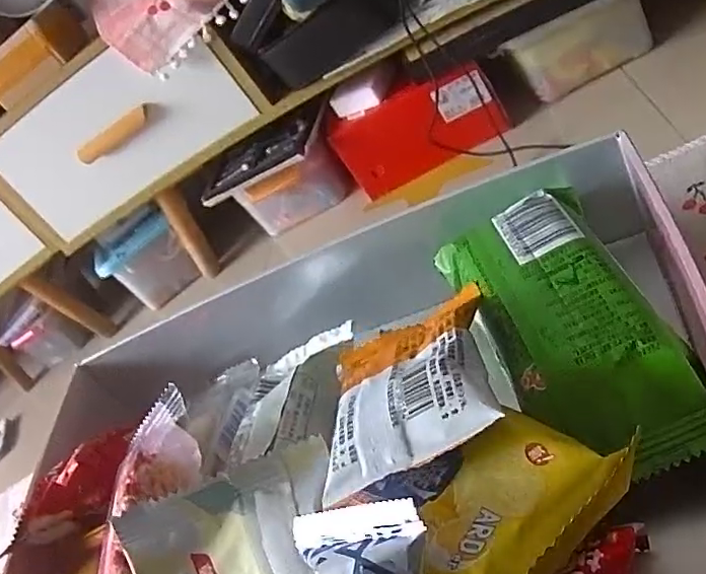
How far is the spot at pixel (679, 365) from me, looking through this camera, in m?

0.178 metres

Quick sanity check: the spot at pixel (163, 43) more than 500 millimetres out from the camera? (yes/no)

yes

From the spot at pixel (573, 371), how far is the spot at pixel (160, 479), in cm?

12.6 centimetres

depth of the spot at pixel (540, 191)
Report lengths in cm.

24.2 centimetres

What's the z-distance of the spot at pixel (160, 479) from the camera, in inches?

8.7 inches

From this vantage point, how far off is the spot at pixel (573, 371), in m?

0.184 metres

